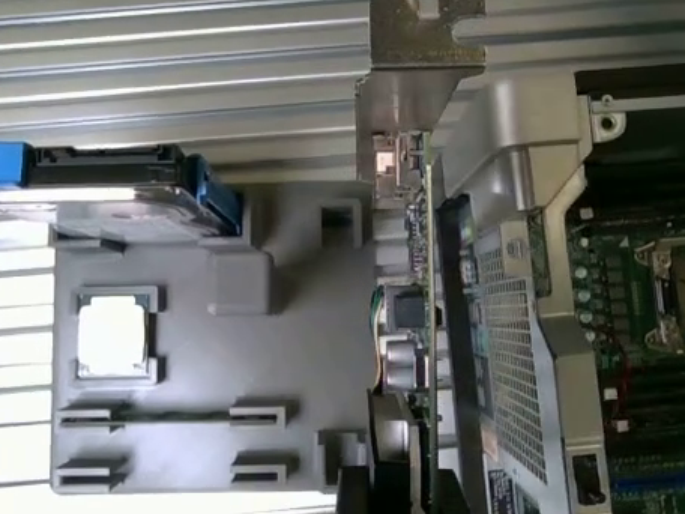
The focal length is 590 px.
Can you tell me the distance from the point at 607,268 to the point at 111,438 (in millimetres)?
348

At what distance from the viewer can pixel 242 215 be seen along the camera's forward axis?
0.375 meters

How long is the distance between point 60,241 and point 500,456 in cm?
29.7

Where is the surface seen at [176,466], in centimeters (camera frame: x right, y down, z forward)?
(-11.0, 13.9, 39.2)

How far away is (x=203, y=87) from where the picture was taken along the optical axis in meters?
0.429

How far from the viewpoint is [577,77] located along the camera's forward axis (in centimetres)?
24.8

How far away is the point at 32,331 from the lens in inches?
16.16

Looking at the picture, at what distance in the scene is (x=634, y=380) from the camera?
0.380m

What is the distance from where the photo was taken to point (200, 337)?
1.321 ft

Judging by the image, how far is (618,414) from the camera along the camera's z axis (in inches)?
14.47

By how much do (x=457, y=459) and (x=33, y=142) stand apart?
0.372 meters

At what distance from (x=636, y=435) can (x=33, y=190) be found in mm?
377

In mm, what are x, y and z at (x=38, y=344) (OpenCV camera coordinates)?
(-211, 61, 409)

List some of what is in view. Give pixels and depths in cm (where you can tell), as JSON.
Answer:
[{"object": "computer case", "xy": [517, 341], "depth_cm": 28.6}, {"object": "grey parts holder", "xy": [170, 388], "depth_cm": 39.9}, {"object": "gpu", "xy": [413, 87]}, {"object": "hard drive", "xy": [96, 179], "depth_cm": 26.1}]

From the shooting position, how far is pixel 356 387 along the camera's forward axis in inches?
15.73

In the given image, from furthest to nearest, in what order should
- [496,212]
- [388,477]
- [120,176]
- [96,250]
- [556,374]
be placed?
[96,250], [496,212], [120,176], [556,374], [388,477]

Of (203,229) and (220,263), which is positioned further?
(203,229)

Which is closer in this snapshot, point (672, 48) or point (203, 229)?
point (203, 229)
